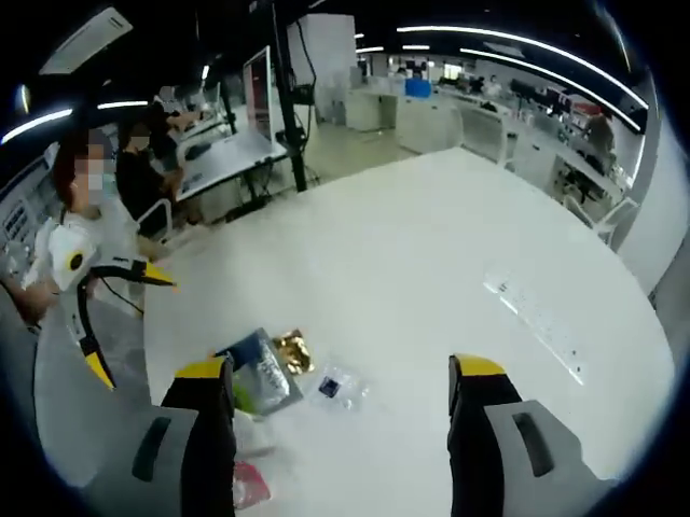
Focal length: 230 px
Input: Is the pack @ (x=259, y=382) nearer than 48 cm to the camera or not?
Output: yes
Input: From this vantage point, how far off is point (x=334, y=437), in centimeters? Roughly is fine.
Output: around 20 cm
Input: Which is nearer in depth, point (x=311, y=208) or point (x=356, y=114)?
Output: point (x=311, y=208)
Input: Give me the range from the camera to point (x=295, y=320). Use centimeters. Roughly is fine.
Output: around 32 cm
